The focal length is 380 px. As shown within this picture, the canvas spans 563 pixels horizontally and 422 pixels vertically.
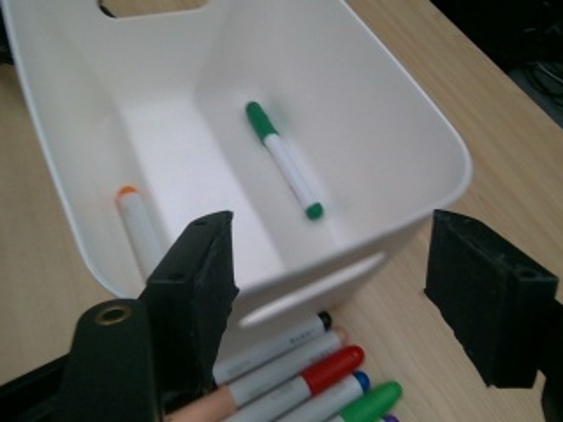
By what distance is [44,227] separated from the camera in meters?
0.289

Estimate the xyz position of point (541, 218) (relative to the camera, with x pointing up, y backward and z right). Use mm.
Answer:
(-8, -368, 259)

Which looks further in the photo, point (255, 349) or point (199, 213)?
point (199, 213)

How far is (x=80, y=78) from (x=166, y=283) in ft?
0.950

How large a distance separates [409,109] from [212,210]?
171 mm

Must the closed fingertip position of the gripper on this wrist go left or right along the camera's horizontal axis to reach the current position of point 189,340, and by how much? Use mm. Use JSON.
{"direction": "left", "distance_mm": 31}

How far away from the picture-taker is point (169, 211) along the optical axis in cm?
30.7

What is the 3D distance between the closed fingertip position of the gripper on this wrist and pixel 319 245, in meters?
0.203

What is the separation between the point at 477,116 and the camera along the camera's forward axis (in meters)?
0.435

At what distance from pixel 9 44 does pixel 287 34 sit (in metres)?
0.213

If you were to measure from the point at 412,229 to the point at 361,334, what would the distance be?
140mm

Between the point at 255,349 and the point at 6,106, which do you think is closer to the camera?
the point at 255,349

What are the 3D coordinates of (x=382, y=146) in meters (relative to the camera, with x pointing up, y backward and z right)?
(0.043, -0.253, 0.068)

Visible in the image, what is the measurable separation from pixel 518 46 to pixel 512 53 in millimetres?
33

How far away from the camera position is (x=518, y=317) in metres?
0.068

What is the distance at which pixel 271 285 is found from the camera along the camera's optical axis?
0.451 feet

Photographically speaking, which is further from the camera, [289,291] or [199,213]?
[199,213]

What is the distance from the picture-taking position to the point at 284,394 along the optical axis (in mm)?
240

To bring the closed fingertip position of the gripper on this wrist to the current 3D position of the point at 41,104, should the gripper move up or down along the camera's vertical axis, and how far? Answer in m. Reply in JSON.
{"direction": "up", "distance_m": 0.055}

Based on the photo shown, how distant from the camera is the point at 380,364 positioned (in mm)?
272

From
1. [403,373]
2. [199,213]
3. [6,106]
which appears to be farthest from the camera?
[6,106]

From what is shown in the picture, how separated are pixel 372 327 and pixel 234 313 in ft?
0.561

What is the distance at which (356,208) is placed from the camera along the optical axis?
0.987ft

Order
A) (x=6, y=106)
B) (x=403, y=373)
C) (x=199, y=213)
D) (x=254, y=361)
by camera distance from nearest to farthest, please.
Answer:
(x=254, y=361)
(x=403, y=373)
(x=199, y=213)
(x=6, y=106)

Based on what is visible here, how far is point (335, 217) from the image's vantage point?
1.046ft

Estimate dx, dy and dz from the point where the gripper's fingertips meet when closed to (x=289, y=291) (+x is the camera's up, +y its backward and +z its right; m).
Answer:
(-0.027, -0.047, -0.010)

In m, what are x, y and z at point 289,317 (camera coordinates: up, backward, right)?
(-0.062, -0.223, 0.005)
